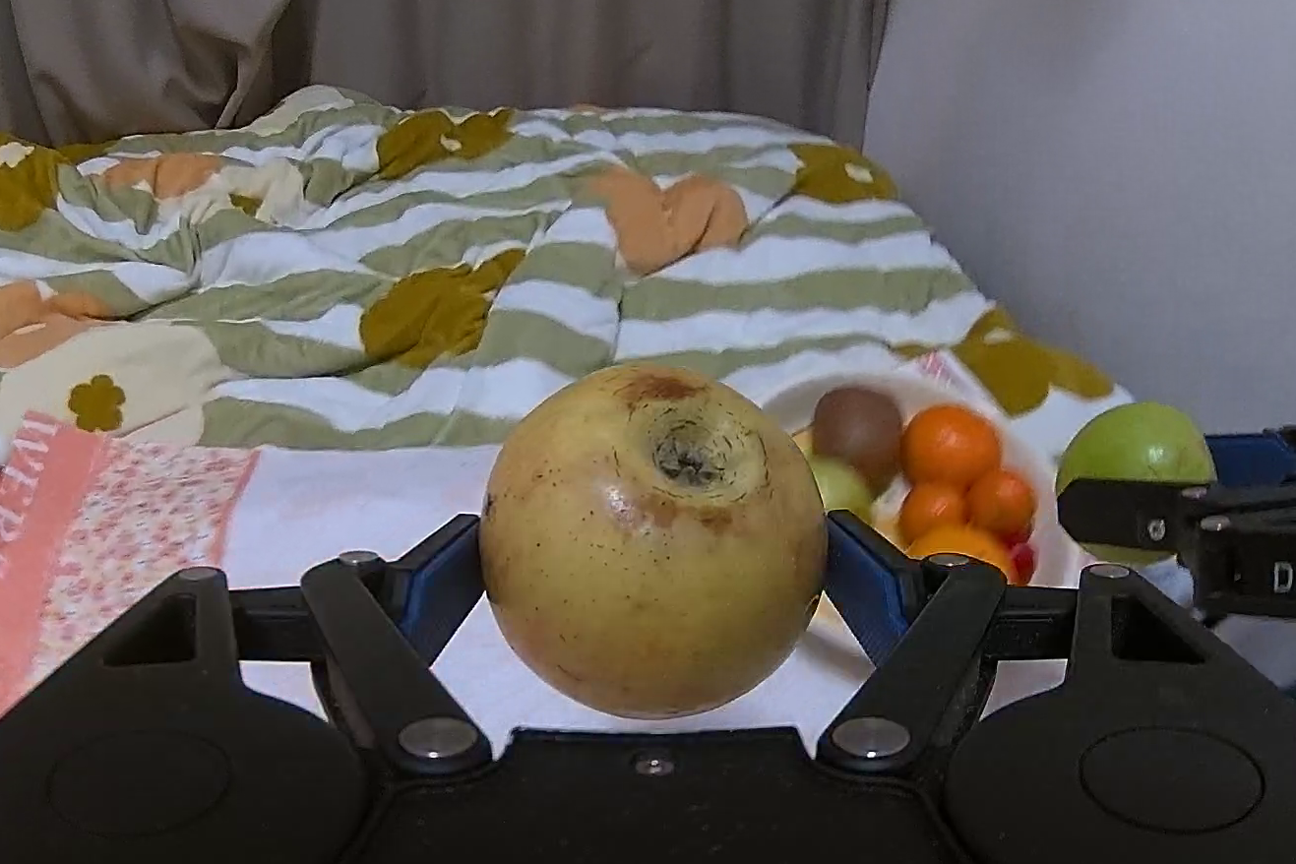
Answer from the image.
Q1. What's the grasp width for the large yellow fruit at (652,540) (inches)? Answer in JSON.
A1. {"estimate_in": 2.5}

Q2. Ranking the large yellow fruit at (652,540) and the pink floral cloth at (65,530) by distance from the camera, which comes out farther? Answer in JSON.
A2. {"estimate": "pink floral cloth"}

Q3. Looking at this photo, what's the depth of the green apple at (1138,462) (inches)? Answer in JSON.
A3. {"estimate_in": 6.8}

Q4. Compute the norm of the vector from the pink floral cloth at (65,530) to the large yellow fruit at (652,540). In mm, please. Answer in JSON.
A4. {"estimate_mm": 391}

